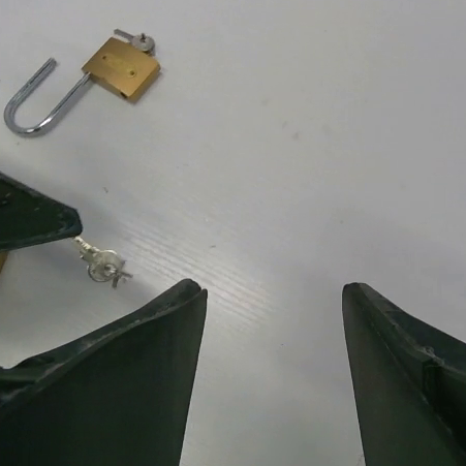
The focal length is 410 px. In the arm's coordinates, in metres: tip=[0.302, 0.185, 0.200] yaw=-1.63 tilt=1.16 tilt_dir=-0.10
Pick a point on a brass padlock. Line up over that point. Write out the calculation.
Brass padlock: at (123, 67)
Where the gripper would land: (254, 326)
Error right in the image ~ -0.126 m
Error up in the image ~ 0.232 m
Image right, in the arm's axes = (cos(yaw), sin(yaw)) = (cos(-1.63), sin(-1.63)) = (-0.059, -0.998)
Image up, in the arm's axes = (-sin(yaw), cos(yaw)) = (0.998, -0.059)
Move = error right * image right + error up * image up = -0.126 * (-0.059, -0.998) + 0.232 * (0.998, -0.059) = (0.239, 0.112) m
New position = tip + move = (0.302, 0.185) + (0.239, 0.112) = (0.541, 0.297) m
Distance to move = sqrt(0.239**2 + 0.112**2) = 0.264 m
Lined up before the move (within 0.02 m)? 0.264 >= 0.02, so no
